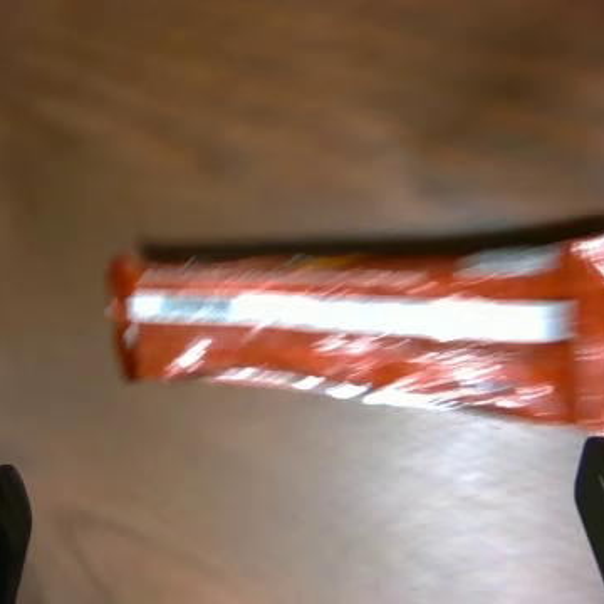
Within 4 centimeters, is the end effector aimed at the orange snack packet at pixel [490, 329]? No
